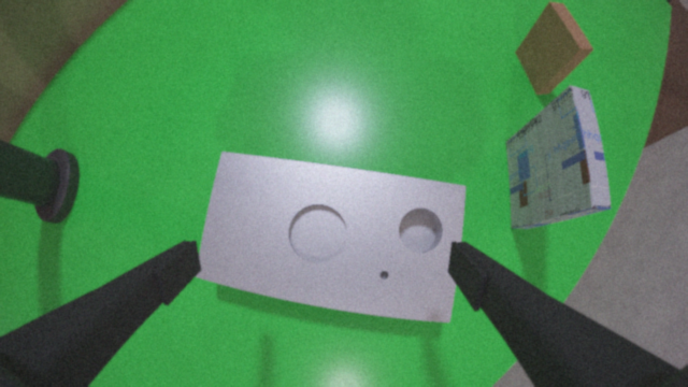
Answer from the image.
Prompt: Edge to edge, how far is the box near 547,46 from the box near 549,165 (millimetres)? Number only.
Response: 64

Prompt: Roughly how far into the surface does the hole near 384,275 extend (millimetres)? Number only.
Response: 8

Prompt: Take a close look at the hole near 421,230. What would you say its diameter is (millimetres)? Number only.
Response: 30

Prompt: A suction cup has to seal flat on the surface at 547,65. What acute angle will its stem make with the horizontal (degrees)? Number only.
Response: 0

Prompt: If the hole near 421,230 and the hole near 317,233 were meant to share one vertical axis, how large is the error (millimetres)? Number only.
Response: 67

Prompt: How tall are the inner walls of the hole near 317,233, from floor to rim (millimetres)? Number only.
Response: 6

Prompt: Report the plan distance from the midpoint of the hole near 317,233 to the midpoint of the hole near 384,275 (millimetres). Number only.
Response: 51

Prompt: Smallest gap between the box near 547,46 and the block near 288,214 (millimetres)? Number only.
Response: 149

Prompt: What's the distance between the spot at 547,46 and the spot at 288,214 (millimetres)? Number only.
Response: 268

